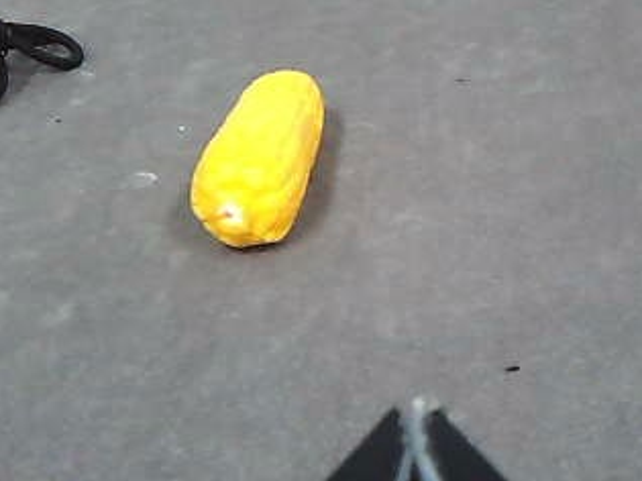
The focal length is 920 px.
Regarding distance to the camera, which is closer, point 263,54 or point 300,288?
point 300,288

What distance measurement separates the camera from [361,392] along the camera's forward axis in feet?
1.010

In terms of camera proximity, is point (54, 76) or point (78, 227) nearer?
point (78, 227)

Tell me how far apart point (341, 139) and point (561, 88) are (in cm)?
12.2

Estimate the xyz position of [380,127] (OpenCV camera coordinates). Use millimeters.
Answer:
(30, -58, 471)

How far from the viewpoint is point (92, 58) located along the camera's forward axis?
0.604 meters

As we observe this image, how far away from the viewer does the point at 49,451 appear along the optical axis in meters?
0.307

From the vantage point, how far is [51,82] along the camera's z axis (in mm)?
574

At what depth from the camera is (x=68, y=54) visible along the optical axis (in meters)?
0.611

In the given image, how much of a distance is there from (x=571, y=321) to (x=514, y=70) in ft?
0.739

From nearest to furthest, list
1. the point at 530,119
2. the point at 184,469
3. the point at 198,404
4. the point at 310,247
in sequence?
the point at 184,469
the point at 198,404
the point at 310,247
the point at 530,119

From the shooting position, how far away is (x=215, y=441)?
0.983 ft

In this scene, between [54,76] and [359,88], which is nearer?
[359,88]

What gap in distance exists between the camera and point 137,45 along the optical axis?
2.009ft

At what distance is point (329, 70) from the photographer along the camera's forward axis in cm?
54.2

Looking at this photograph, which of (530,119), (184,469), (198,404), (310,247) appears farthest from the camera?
(530,119)

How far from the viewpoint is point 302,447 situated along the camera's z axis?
0.956ft

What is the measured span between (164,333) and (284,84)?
0.150m

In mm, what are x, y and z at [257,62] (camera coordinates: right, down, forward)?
(-38, -108, 564)

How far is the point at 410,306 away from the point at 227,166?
0.097 metres

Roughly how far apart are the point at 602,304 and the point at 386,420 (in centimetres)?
22.5

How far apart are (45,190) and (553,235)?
0.800 ft

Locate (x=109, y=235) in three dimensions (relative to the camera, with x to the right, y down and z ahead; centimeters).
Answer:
(-9.2, -0.2, 41.5)
